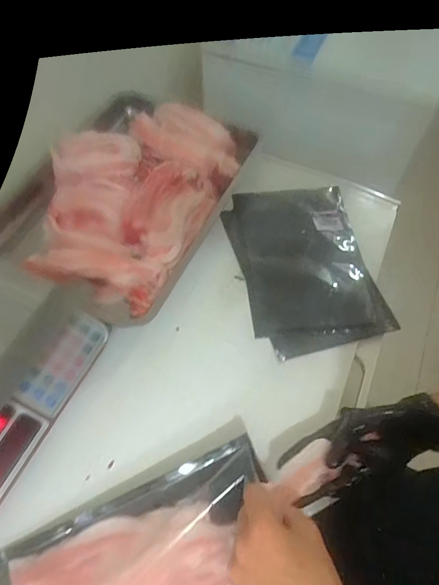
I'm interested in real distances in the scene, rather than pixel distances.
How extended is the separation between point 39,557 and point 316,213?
0.62 metres

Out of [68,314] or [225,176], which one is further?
[225,176]

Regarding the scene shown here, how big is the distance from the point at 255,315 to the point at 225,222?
0.660 ft

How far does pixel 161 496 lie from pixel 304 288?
358mm

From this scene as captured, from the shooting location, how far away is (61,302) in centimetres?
51.0

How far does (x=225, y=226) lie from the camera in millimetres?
704

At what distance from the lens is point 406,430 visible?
1.478 feet

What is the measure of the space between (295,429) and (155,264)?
311 mm

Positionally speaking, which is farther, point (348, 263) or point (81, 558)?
point (348, 263)

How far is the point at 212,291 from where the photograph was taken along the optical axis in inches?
24.79

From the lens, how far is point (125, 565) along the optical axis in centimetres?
41.0

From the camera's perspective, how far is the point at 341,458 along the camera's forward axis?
1.464 ft

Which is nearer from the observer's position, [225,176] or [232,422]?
[232,422]

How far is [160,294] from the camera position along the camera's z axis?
609mm

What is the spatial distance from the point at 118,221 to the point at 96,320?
0.650 ft

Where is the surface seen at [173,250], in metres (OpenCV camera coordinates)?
(-0.071, -0.065, 0.616)

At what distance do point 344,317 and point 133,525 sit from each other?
1.292 feet

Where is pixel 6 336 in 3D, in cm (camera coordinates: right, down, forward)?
(-25.2, 5.2, 46.6)

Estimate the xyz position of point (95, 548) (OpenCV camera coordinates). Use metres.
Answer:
(-0.133, 0.274, 0.422)

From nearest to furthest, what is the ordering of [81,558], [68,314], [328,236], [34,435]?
1. [81,558]
2. [34,435]
3. [68,314]
4. [328,236]

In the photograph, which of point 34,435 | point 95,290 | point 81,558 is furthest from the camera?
point 95,290

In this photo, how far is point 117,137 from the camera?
0.66 meters

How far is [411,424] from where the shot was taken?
0.45m
